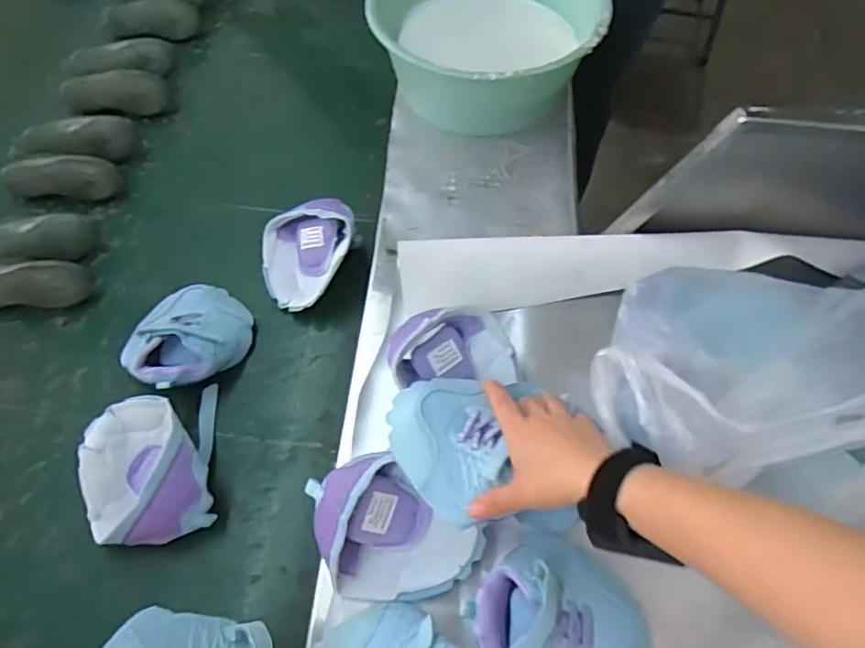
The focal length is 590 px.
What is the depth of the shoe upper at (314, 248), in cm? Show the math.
Edges: (309, 200), (308, 307)
True span ≈ 12.5 cm
Span in the image = √((309 - 308)² + (307 - 200)²) = 107 px
Distance from the camera = focal length × true span / span in the image = 590 × 12.5 / 107 = 68.9 cm
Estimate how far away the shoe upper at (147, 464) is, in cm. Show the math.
Edges: (147, 395), (147, 545)
True span ≈ 14.4 cm
Span in the image = 545 - 395 = 150 px
Distance from the camera = focal length × true span / span in the image = 590 × 14.4 / 150 = 56.6 cm
